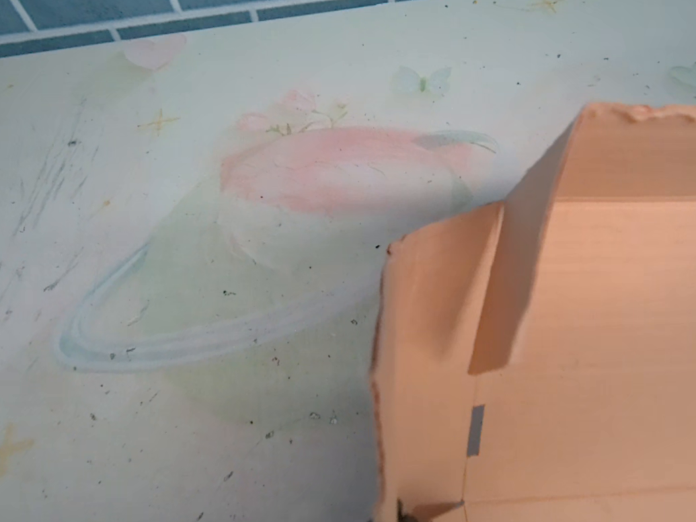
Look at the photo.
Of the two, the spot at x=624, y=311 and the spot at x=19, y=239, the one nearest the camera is the spot at x=624, y=311.
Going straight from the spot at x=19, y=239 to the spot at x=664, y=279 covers 34.7 centimetres.
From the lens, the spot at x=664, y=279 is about 13.1 centimetres away.
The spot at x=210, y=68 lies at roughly 38.7 centimetres from the camera.
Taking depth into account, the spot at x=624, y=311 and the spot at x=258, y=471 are 16.0 centimetres apart.
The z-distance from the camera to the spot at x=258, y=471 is 20.2 centimetres.
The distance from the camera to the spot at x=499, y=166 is 28.6 centimetres.
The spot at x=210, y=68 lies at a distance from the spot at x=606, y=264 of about 35.1 centimetres.
